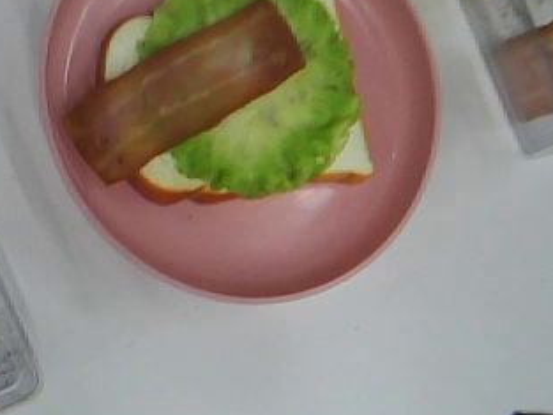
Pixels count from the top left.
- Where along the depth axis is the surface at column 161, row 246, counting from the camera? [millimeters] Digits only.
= 441
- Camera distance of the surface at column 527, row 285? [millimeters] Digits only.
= 514
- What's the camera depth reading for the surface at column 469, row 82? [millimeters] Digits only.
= 523
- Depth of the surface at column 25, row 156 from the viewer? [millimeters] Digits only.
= 432
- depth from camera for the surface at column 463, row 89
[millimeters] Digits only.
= 521
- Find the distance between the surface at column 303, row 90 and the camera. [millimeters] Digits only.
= 454
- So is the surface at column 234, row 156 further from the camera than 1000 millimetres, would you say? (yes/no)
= No.
